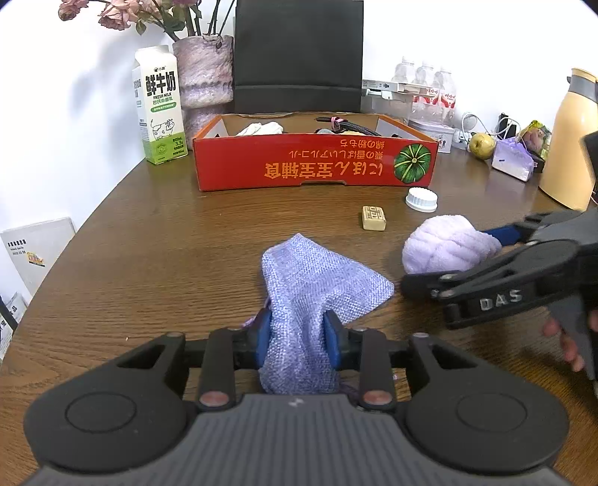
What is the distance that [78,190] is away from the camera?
598 mm

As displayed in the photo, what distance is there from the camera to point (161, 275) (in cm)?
21.1

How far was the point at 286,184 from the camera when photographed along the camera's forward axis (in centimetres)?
34.7

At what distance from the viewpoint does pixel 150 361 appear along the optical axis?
77 mm

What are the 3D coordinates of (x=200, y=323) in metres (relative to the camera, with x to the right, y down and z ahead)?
(-0.063, 0.049, 0.171)

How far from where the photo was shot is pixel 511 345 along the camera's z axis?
0.148m

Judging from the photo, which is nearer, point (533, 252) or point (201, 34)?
point (533, 252)

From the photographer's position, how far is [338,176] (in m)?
0.347

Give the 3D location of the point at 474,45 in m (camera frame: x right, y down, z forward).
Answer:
(0.512, -0.586, 0.516)

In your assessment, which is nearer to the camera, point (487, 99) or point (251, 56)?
point (251, 56)

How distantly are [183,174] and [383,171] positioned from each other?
0.982 feet

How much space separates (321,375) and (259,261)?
0.395 feet

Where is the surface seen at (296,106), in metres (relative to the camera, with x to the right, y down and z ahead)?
(0.000, -0.278, 0.496)

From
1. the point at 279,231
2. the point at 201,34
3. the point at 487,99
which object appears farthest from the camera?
the point at 487,99

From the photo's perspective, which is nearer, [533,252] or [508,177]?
[533,252]

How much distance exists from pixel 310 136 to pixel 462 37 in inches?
26.29

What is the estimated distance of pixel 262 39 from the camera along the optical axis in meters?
0.416

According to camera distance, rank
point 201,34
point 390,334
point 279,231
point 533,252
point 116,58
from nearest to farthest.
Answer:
point 533,252, point 390,334, point 279,231, point 201,34, point 116,58

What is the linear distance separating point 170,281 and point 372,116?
1.614 ft

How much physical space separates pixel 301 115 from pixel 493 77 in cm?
65.6

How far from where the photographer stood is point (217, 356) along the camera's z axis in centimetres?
7.9

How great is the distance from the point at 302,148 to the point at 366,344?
276mm

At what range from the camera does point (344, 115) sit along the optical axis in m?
0.503
